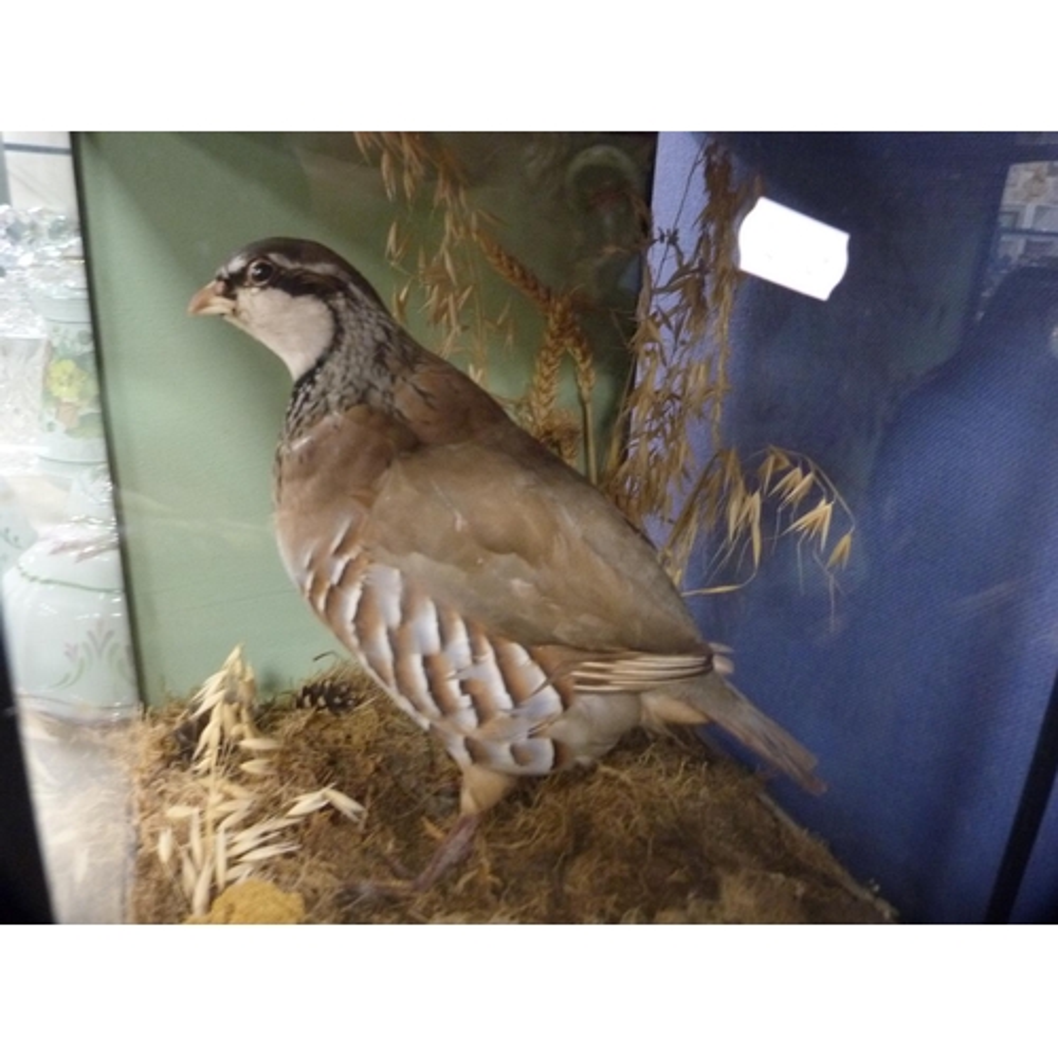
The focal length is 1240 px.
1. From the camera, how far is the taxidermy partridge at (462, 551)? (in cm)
Estimated at 49 centimetres.
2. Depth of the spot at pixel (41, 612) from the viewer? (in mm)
It's roughly 500 millimetres from the lens.
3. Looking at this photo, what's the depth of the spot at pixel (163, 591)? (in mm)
Around 504 millimetres.
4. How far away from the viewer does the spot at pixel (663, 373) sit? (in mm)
506 millimetres or so.
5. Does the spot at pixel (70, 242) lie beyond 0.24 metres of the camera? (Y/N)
Y
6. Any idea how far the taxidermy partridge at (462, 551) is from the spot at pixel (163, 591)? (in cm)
Approximately 12 centimetres.
